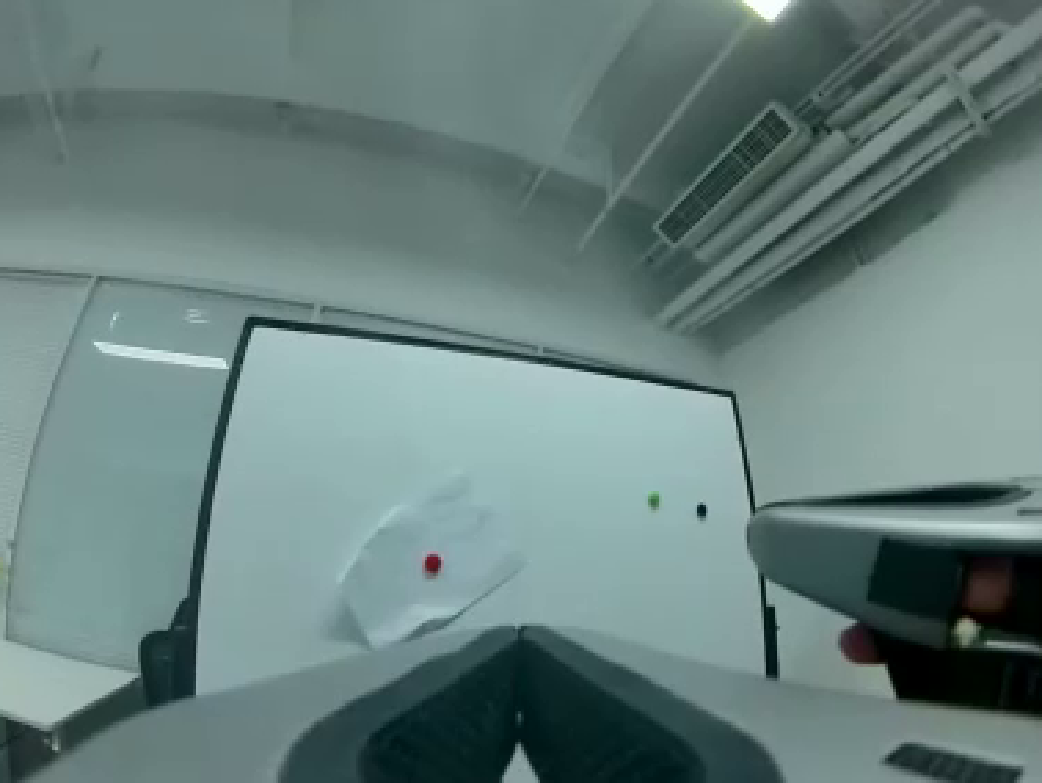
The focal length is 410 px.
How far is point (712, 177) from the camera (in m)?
1.850
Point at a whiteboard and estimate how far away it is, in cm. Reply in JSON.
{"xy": [340, 428], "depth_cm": 69.7}
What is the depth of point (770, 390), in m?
2.252
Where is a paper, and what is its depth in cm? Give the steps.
Location: (390, 588)
Endpoints: (351, 612), (498, 514)
Size in the image = √((498 − 351)² + (612 − 514)²) = 177 px
Physical size ≈ 29.6 cm
Depth = focal length × physical size / size in the image = 410 × 29.6 / 177 = 68.6 cm
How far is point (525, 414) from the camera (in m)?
0.831
